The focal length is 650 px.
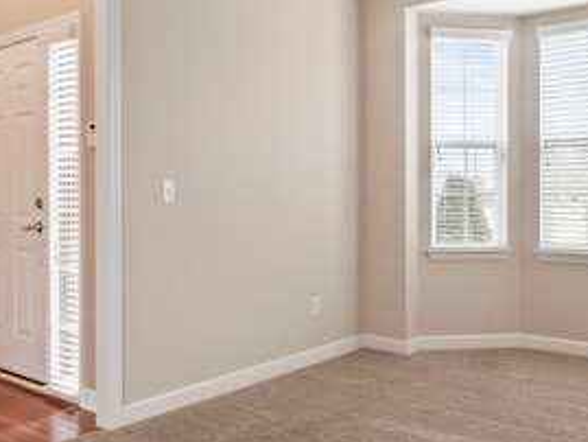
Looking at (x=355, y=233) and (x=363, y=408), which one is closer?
(x=363, y=408)

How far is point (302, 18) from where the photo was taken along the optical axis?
4.62 metres

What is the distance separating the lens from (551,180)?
4.95 metres

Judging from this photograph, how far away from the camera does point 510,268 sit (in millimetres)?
5102

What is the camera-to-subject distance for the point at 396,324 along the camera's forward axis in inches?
197

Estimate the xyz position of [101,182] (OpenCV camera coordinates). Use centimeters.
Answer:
(-99, -20, 350)

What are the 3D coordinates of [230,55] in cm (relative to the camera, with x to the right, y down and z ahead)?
(-38, -103, 410)

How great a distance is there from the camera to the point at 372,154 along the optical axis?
5135mm

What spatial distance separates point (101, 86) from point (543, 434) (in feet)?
9.51

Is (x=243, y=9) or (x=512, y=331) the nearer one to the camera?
(x=243, y=9)

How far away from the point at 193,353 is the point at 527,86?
3265 millimetres

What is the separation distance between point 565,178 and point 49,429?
3.89 meters

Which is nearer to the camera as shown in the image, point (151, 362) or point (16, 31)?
point (151, 362)

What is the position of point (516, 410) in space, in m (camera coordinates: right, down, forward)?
(1.27, 1.07, 3.64)

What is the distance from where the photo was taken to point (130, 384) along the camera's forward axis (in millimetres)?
3569

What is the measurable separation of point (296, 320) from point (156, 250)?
1.32 metres

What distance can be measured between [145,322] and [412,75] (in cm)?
275

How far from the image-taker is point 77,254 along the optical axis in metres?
4.09

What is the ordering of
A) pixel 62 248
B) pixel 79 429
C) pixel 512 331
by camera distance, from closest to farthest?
pixel 79 429
pixel 62 248
pixel 512 331

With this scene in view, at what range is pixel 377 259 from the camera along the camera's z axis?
5.11 metres

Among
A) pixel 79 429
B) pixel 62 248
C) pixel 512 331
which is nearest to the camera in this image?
pixel 79 429

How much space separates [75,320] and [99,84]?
1521mm

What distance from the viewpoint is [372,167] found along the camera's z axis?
5.15m
